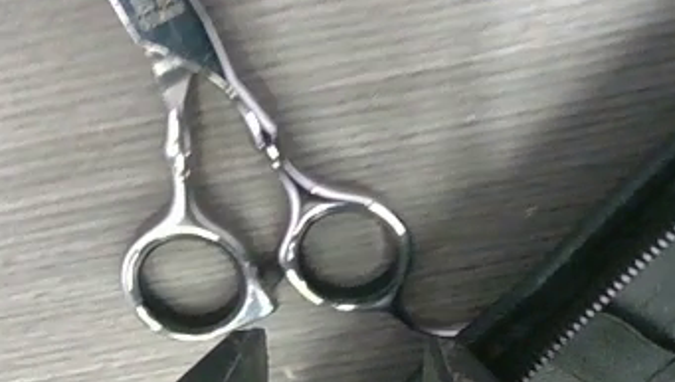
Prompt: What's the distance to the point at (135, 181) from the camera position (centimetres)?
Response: Close to 15.7 centimeters.

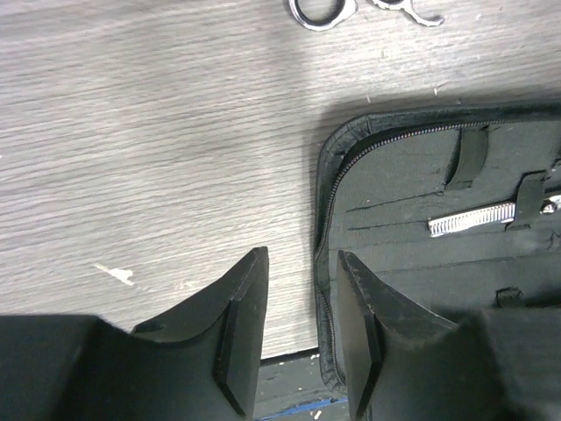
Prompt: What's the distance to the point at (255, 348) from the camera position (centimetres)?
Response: Close to 11.4 centimeters.

